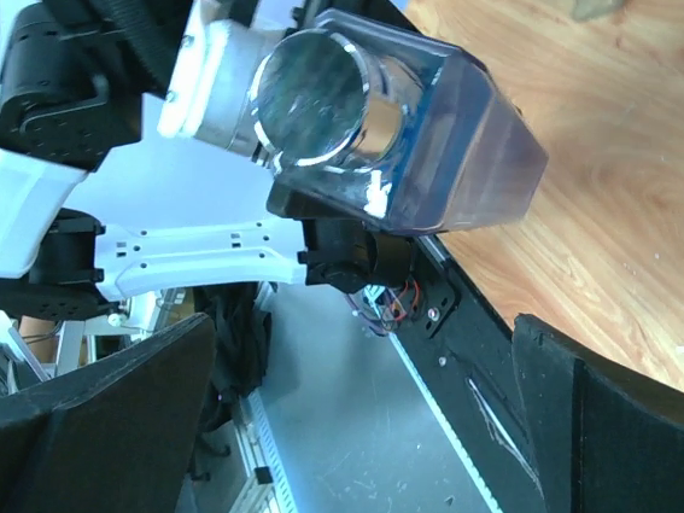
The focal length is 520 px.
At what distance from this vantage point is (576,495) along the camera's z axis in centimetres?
9.6

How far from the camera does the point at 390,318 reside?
2.089ft

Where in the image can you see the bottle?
(420, 138)

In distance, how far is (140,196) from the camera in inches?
31.10

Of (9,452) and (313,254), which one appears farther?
(313,254)

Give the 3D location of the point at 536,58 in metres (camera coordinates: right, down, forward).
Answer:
(0.192, -0.196, 0.497)

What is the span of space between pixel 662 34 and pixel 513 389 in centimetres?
32.9

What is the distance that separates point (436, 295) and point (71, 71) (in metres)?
0.404

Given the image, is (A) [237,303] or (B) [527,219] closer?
(B) [527,219]

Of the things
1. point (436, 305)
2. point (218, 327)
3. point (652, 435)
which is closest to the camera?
point (652, 435)

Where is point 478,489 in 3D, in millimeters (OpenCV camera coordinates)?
(133, 227, 494)

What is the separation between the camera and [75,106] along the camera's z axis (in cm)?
28.7

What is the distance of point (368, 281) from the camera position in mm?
571

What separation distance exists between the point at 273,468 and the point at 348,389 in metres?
0.250

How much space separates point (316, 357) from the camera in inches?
30.79

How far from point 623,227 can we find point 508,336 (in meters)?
0.153

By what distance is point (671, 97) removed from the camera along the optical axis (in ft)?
1.245

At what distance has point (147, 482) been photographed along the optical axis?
0.359ft
